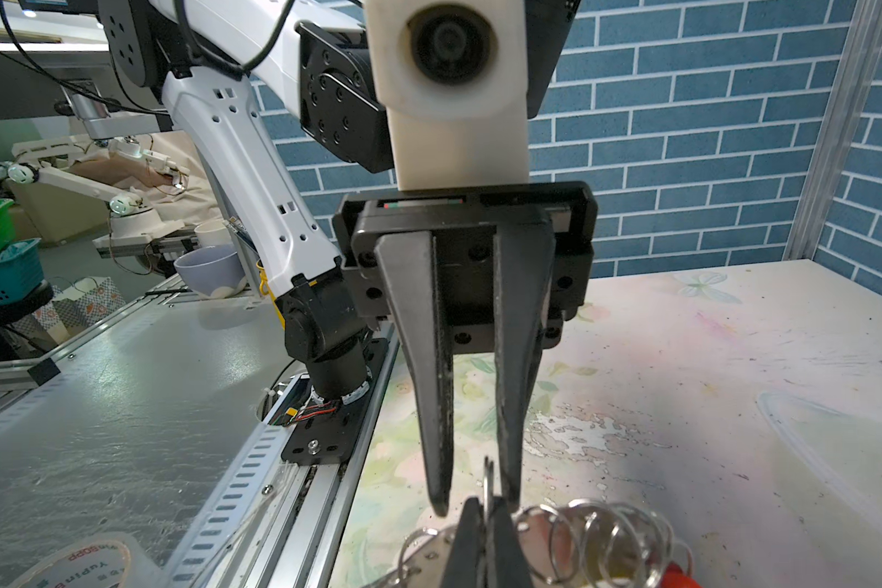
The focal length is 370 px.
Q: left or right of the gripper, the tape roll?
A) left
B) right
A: A
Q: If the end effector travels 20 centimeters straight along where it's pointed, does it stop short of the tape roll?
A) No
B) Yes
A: A
